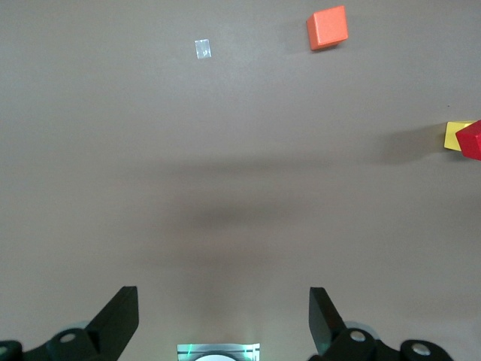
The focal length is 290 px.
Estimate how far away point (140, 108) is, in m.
0.53
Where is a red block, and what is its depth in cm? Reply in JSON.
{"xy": [468, 137], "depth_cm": 48.1}
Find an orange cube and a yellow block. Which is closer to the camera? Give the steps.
Orange cube: at (326, 24), depth ≈ 45.4 cm
Yellow block: at (453, 127), depth ≈ 53.7 cm
Compare the depths: 45.4 < 53.7
Answer: orange cube
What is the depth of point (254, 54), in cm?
50.9
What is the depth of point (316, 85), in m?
0.53
